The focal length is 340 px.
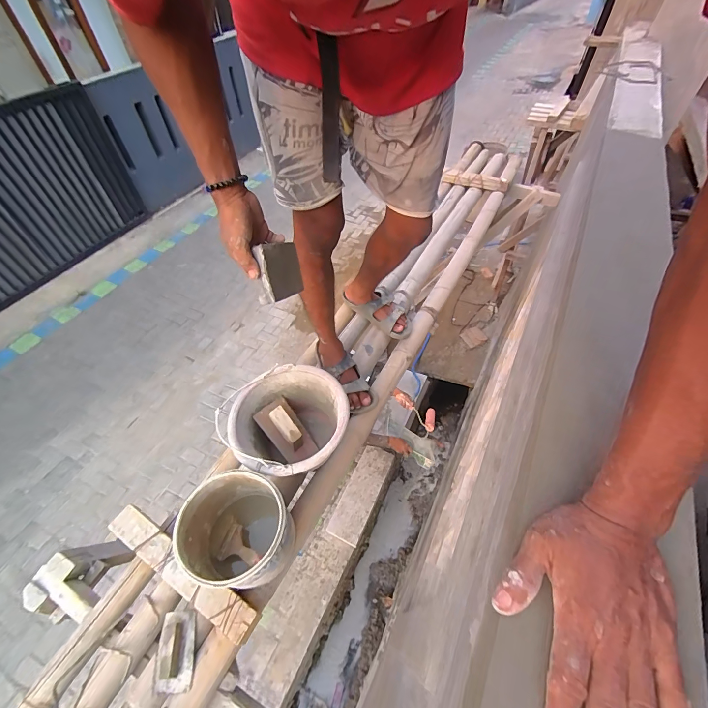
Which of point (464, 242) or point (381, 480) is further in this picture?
point (381, 480)

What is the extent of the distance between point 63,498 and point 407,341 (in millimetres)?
2395

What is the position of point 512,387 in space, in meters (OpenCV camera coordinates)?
(0.320, 0.067, 0.691)

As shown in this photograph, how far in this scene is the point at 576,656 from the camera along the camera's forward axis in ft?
0.733

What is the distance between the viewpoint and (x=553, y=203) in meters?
1.756

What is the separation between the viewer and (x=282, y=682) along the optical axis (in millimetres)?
1564

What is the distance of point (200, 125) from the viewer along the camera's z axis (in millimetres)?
403

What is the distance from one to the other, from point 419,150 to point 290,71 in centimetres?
22.9

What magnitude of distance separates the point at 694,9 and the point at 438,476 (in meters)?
2.415

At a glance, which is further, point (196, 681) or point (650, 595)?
point (196, 681)

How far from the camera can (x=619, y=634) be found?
0.225 m

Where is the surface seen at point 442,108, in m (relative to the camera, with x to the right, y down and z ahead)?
(0.140, -0.386, 0.539)

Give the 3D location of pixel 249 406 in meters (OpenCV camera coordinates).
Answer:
(-0.234, 0.117, 0.764)

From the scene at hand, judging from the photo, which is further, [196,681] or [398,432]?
[398,432]

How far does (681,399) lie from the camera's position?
20.8 cm

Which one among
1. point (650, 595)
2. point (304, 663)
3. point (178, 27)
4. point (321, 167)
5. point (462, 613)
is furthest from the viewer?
point (304, 663)

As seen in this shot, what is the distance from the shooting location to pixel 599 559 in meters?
0.246

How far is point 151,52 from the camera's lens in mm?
367

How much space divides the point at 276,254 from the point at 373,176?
0.283m

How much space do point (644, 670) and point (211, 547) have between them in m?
0.681

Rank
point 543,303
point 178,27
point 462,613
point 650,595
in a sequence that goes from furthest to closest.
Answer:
point 543,303 > point 462,613 > point 178,27 > point 650,595

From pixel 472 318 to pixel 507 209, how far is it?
3.880 ft

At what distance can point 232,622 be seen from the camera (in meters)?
0.610
